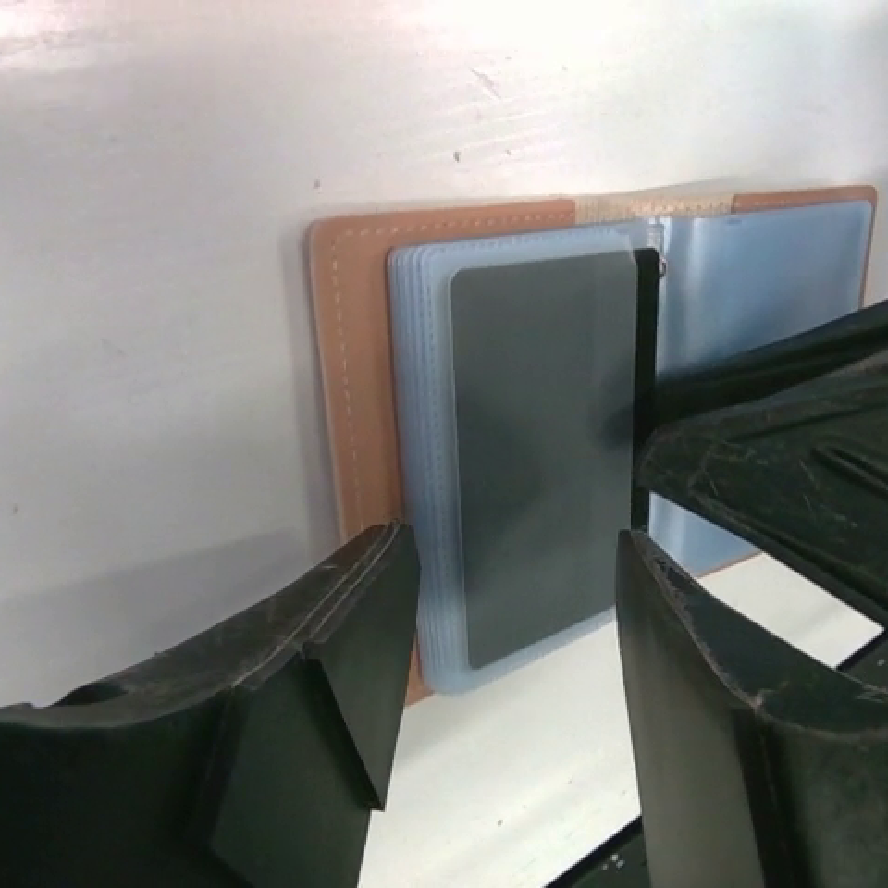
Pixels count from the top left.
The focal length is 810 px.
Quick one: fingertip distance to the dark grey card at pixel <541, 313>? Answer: 4.6 cm.
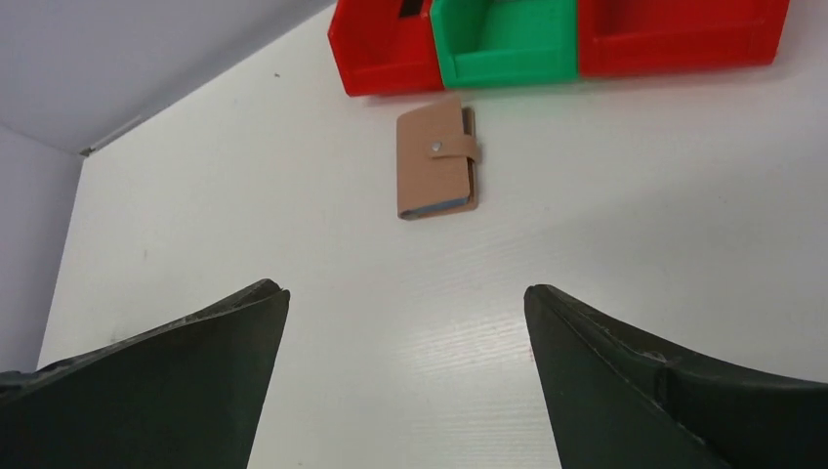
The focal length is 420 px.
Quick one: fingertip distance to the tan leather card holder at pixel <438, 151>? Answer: 25.2 cm.
